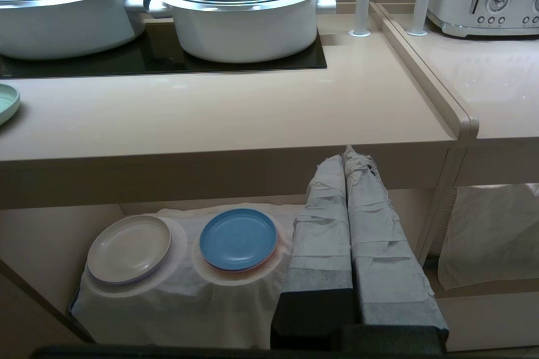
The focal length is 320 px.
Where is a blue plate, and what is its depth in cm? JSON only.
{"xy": [237, 241], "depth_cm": 83.2}
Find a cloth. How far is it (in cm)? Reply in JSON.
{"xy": [532, 230], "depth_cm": 78.8}
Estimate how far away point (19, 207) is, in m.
0.48
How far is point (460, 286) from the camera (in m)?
0.82
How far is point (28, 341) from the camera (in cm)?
73.6
